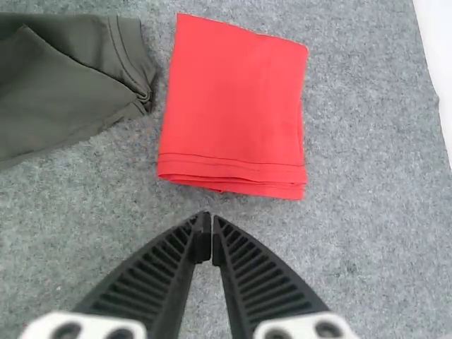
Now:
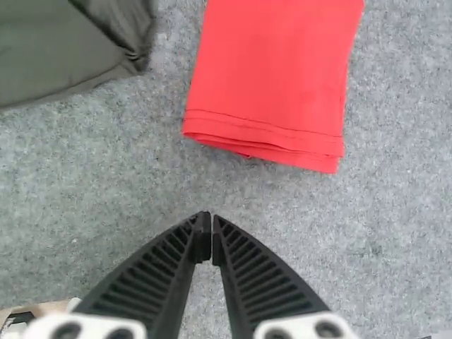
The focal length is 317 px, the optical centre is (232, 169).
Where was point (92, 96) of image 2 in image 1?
[71, 149]
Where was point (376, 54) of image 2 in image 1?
[325, 91]
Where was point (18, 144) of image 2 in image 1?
[1, 200]
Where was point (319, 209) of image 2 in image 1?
[292, 234]
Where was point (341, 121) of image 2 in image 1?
[301, 151]
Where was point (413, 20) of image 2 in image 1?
[354, 60]
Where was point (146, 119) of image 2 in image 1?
[122, 165]
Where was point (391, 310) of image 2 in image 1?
[373, 326]
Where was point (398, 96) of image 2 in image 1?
[351, 125]
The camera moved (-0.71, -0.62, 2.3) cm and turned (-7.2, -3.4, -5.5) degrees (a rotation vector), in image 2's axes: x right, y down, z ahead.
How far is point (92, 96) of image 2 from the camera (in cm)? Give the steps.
Match in image 1: (71, 149)
Lens distortion: small
Without the rotation = (71, 149) rotated by (7.2, 3.4, 5.5) degrees = (96, 95)
Disparity in x = 96 − 92 = 4 px, too small to triangulate
Depth ≈ 24.5 cm
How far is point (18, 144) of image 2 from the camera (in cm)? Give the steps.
Match in image 1: (1, 200)
Lens distortion: small
Without the rotation = (1, 200) rotated by (7.2, 3.4, 5.5) degrees = (29, 139)
Disparity in x = 29 − 18 = 11 px
Pixels from centre = 29 − 232 = -203 px
Depth = (focal length × move right − pixels from centre × move ahead) ÷ disparity = (317 × (-0.71) − (-203) × 2.3) ÷ 11 = (-225.07 − (-466.9)) ÷ 11 = 241.83 ÷ 11 = 22.0 cm
